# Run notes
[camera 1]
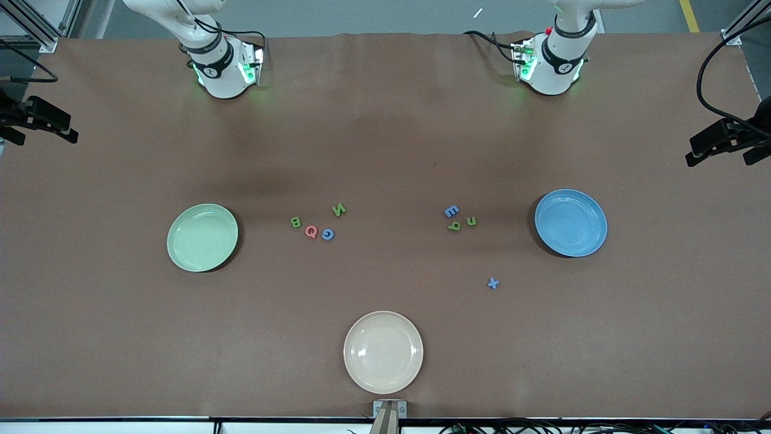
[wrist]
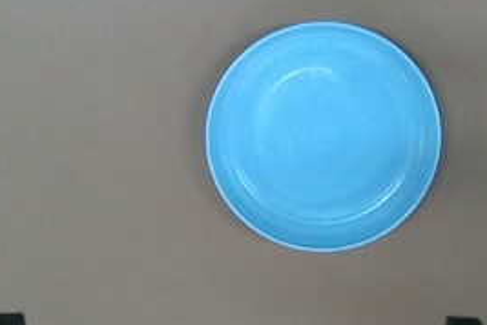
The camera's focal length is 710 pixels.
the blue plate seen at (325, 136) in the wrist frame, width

approx. 7.9 inches

